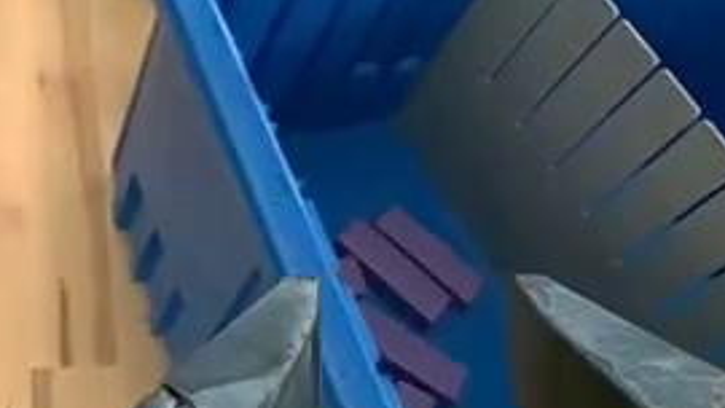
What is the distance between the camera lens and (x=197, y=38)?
30.2cm

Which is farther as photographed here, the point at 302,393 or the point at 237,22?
the point at 237,22

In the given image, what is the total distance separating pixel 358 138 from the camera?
0.562 m

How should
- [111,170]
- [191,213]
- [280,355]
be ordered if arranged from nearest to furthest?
[280,355] < [191,213] < [111,170]

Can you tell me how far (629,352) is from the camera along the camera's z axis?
0.082 m

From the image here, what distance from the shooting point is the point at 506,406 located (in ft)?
1.674

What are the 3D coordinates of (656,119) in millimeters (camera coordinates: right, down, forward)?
(145, -42, 432)

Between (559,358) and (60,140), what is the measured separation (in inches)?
17.42

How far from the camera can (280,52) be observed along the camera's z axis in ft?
1.499

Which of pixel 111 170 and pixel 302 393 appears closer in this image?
pixel 302 393

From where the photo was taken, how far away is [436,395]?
485 millimetres

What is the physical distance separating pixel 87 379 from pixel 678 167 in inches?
12.10

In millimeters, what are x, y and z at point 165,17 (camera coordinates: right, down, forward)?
(-72, -68, 308)

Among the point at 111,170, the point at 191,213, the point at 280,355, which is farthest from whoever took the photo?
the point at 111,170

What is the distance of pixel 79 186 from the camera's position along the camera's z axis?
473 millimetres

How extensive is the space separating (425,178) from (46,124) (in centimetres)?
23.8

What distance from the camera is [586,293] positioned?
19.51 inches

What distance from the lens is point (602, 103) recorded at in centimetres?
45.3

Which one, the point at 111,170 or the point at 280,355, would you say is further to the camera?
the point at 111,170

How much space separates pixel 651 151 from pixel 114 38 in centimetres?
32.6

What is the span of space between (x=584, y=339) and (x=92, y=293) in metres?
0.397

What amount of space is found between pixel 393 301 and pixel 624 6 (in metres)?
0.247

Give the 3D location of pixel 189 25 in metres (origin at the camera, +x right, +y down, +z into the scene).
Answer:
(-0.062, -0.063, 0.303)
